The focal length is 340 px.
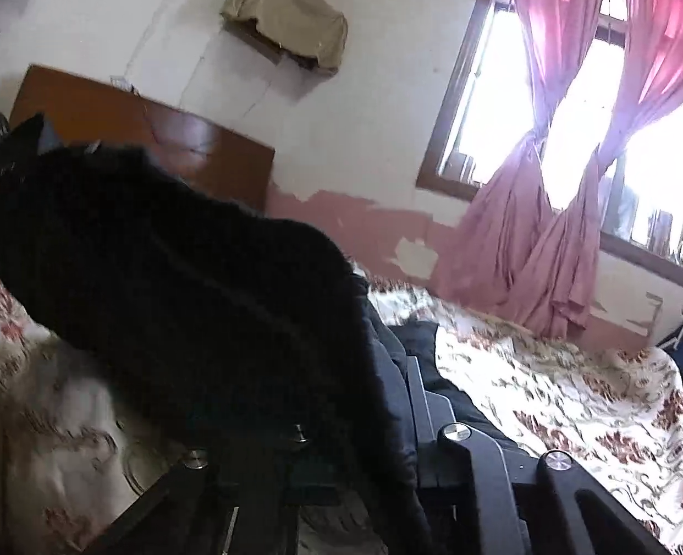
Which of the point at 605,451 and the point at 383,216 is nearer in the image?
the point at 605,451

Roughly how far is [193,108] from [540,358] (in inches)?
71.13

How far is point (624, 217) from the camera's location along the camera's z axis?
1.099 meters

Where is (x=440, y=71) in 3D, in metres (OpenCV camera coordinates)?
(0.489, -1.071, 1.464)

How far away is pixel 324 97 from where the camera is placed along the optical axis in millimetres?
1780

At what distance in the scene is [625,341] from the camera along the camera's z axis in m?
1.055

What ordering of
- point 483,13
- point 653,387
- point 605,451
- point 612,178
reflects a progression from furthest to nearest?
point 483,13 > point 612,178 > point 653,387 > point 605,451

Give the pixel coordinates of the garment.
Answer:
[178, 284]

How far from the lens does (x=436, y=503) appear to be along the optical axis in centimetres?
6.1

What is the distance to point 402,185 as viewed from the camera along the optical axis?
1.575m

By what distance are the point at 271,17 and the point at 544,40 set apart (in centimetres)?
134.6

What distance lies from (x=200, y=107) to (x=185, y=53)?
0.980 ft

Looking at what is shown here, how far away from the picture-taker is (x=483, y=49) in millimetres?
1382

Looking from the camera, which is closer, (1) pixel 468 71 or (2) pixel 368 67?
(1) pixel 468 71

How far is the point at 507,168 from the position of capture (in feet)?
4.250

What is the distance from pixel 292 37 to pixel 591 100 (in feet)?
5.128

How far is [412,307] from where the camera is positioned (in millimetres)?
1100

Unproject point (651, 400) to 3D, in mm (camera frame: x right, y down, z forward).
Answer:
(941, 382, 653)
